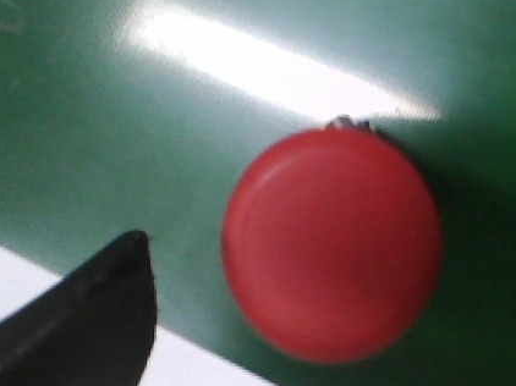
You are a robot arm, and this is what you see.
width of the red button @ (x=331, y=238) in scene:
4 cm
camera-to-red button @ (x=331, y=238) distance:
12 cm
